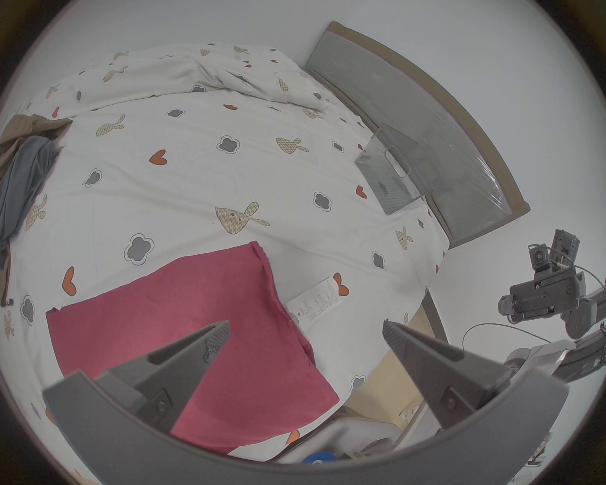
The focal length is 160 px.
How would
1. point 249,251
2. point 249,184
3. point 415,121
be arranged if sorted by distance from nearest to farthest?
point 249,251 → point 249,184 → point 415,121

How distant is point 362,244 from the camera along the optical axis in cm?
34.8

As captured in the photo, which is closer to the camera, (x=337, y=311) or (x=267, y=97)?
(x=337, y=311)

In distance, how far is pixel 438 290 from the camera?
897 millimetres

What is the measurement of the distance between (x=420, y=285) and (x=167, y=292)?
21.89 inches

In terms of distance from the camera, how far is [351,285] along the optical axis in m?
0.294

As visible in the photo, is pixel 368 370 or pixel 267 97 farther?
pixel 267 97

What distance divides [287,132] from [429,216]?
2.149 ft

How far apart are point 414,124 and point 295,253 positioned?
31.92 inches

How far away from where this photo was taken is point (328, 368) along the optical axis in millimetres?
217

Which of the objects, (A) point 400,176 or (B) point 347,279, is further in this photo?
(A) point 400,176

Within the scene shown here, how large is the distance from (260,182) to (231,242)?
132 millimetres

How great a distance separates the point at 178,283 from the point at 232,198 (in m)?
0.156

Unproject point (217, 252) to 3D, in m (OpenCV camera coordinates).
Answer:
(-0.118, 0.013, 0.212)

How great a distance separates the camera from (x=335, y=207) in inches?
14.01

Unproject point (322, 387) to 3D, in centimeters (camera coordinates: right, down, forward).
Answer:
(2.8, 20.6, 18.5)

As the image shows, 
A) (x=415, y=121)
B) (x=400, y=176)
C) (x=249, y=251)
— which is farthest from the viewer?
(x=415, y=121)

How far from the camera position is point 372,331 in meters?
0.277

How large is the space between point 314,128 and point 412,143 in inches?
14.76

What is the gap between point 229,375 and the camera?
0.152 meters

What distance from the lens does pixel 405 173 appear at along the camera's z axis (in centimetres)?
35.1

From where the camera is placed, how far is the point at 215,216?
0.234m

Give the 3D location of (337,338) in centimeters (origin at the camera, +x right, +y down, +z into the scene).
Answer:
(5.6, 15.7, 24.3)
